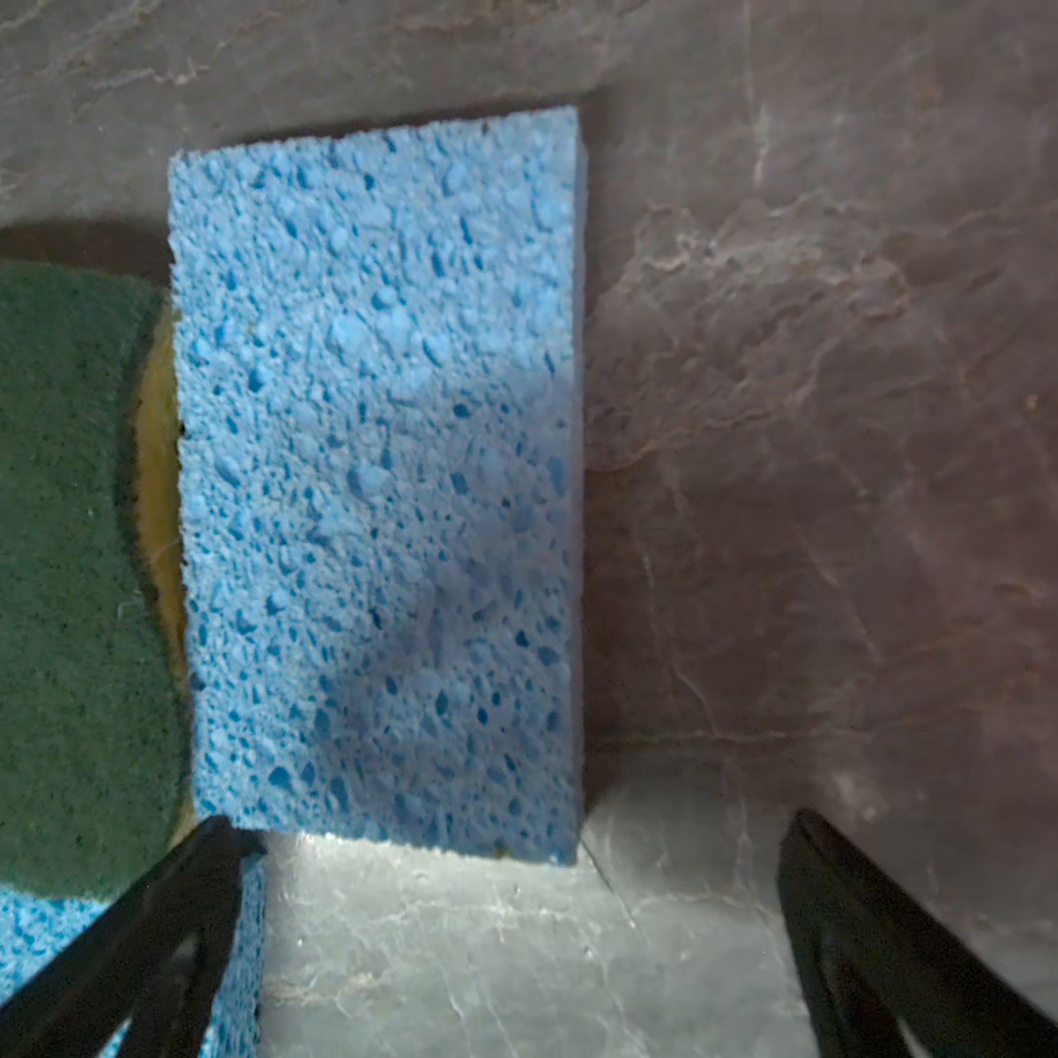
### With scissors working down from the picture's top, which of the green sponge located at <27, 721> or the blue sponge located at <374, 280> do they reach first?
The blue sponge

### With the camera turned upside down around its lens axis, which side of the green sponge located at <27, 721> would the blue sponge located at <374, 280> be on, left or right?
Left

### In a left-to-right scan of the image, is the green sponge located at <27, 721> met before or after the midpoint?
Before

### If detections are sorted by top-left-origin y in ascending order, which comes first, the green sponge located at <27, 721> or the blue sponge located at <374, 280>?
The blue sponge

